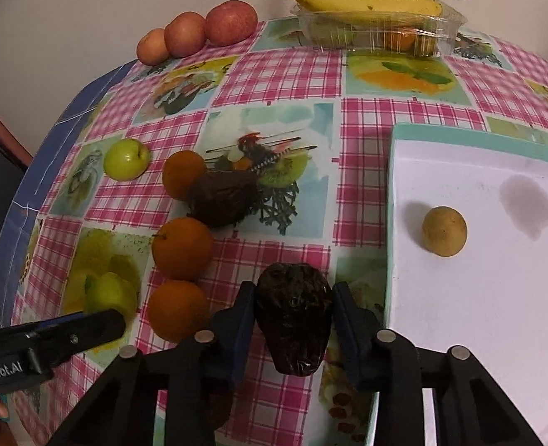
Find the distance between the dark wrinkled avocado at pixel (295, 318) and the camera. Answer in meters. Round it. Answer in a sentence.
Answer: The dark wrinkled avocado at pixel (295, 318) is at a depth of 0.10 meters.
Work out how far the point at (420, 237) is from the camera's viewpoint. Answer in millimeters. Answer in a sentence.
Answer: The point at (420, 237) is at a depth of 125 millimeters.
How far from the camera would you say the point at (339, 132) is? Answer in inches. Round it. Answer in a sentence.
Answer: Measured from the camera, the point at (339, 132) is 7 inches away.
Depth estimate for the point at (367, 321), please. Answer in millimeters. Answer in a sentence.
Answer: The camera is separated from the point at (367, 321) by 85 millimeters.
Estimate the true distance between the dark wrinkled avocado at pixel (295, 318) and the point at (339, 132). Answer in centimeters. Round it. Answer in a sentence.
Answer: Measured in 3D, the distance from the dark wrinkled avocado at pixel (295, 318) to the point at (339, 132) is 13 centimeters.
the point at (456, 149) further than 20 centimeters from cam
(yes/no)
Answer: no
